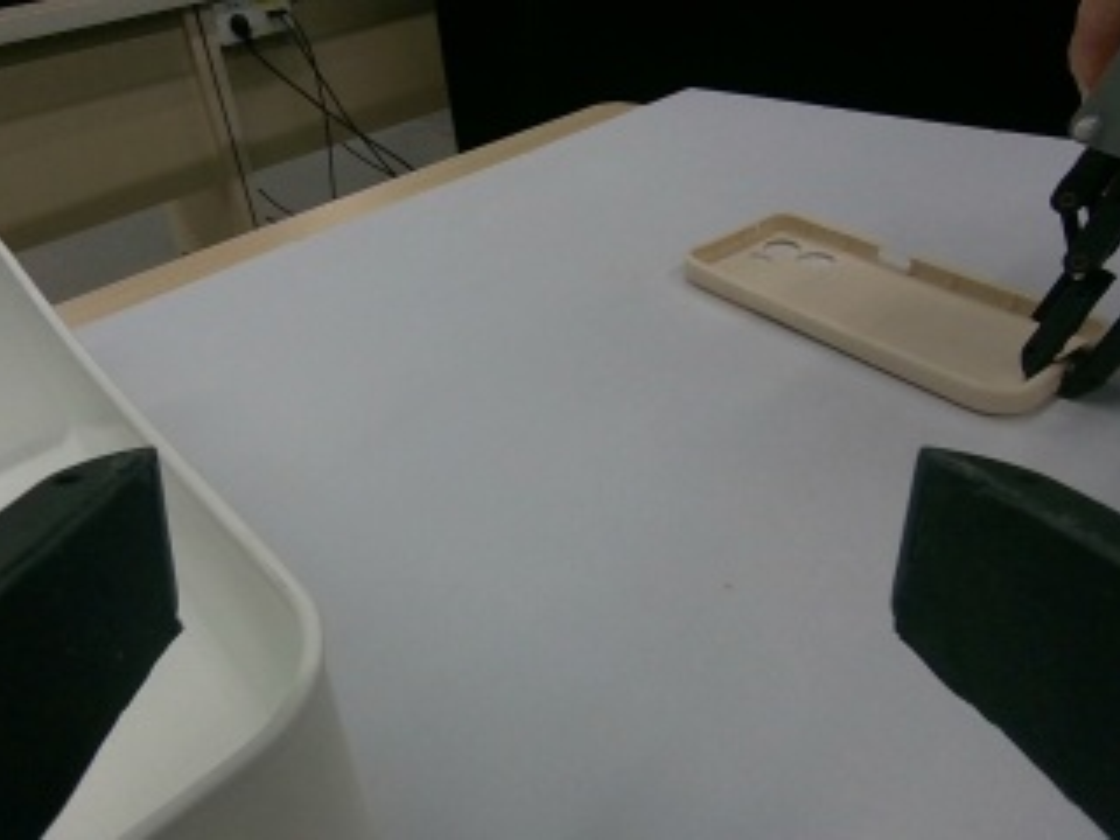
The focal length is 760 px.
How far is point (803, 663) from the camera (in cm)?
21.2
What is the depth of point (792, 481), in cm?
27.2
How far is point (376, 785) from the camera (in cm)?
19.4
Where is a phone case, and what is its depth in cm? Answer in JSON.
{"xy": [880, 306], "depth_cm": 35.7}
